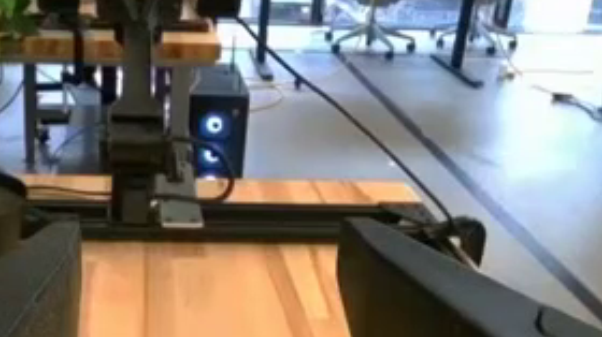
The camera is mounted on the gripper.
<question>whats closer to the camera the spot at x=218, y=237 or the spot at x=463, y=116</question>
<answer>spot at x=218, y=237</answer>
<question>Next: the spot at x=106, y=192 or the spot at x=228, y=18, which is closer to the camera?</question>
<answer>spot at x=228, y=18</answer>
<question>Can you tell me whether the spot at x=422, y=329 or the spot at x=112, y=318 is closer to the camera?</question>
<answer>spot at x=422, y=329</answer>
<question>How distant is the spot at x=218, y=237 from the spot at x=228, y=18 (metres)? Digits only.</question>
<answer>0.299</answer>
